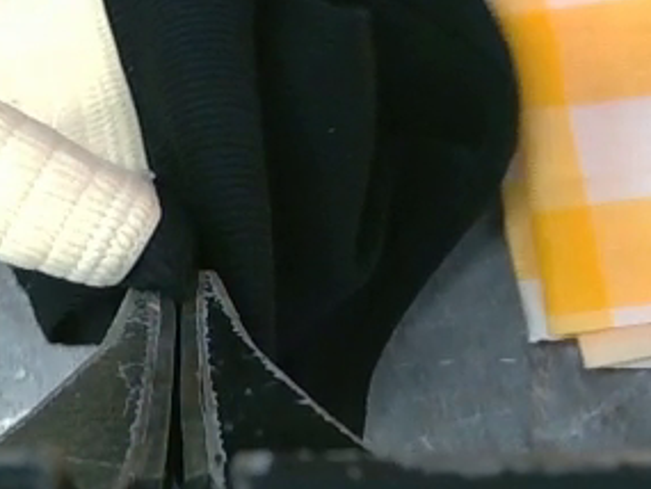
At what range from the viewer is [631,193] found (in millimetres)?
233

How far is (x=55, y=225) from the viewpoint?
12.2 cm

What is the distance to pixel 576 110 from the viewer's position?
0.23 meters

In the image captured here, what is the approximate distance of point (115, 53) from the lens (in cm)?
15.8

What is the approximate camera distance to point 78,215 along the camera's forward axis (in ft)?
0.40

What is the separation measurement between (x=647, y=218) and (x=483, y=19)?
0.06 metres

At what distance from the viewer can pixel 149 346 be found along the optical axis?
0.11m

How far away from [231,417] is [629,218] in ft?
0.55

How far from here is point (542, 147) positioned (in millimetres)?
234

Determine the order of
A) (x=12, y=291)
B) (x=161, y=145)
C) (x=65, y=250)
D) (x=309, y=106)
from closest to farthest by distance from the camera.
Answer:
(x=65, y=250) → (x=161, y=145) → (x=309, y=106) → (x=12, y=291)

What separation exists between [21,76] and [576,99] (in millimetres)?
140

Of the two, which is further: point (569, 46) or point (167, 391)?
point (569, 46)

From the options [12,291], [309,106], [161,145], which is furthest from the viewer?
[12,291]

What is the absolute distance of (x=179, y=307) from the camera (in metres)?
0.12

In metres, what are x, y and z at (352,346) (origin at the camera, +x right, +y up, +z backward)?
(0.006, -0.025, -0.232)

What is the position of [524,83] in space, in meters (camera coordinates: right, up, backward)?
(0.050, 0.041, -0.235)

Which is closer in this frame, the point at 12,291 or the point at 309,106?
the point at 309,106

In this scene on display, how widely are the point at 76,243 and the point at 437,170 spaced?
125 mm

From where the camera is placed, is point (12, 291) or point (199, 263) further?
point (12, 291)

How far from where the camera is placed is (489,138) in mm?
229

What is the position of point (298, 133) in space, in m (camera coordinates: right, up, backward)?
(-0.005, 0.021, -0.170)

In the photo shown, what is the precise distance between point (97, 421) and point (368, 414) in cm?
17.1

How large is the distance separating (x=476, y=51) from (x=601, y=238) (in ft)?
0.18
